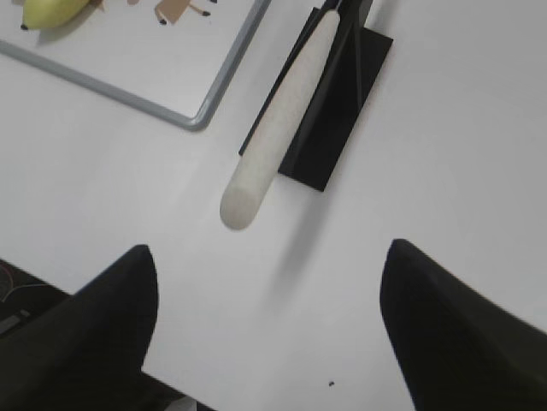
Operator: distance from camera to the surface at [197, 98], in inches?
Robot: 14.0 inches
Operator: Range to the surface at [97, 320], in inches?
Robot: 3.3 inches
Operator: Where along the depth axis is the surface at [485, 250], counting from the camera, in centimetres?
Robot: 33.7 centimetres
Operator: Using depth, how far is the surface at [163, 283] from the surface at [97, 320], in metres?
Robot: 0.255 metres
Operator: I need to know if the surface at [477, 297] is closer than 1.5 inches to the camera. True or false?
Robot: False
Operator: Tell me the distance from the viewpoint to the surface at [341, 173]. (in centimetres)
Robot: 34.9 centimetres
